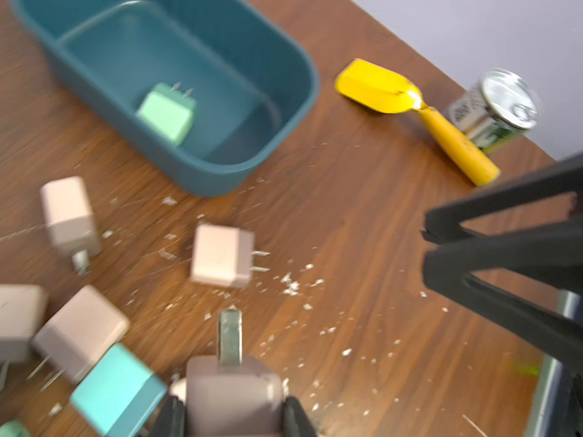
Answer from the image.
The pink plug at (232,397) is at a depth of 7.9cm.
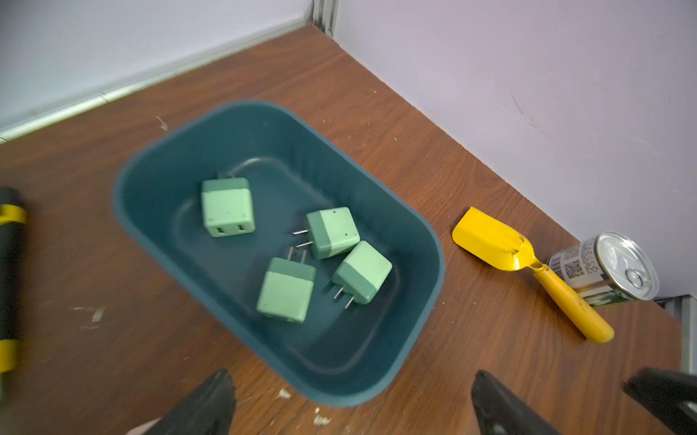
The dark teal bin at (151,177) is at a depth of 19.3cm.
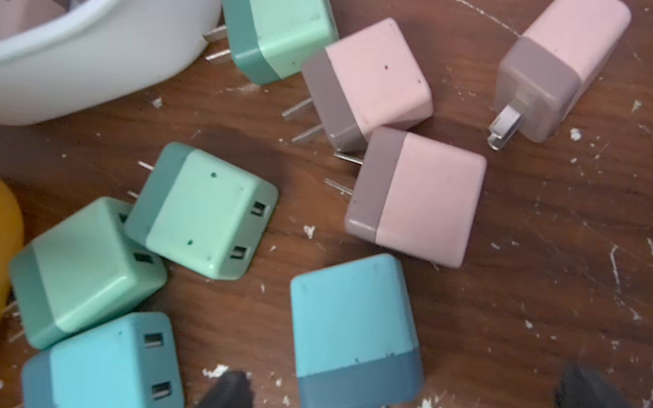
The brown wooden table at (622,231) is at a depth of 16.3cm.
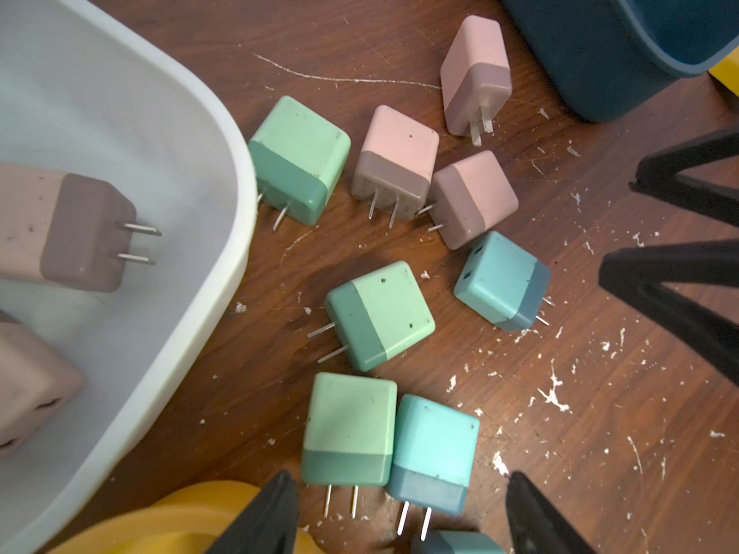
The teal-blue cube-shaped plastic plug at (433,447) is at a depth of 14.4cm.
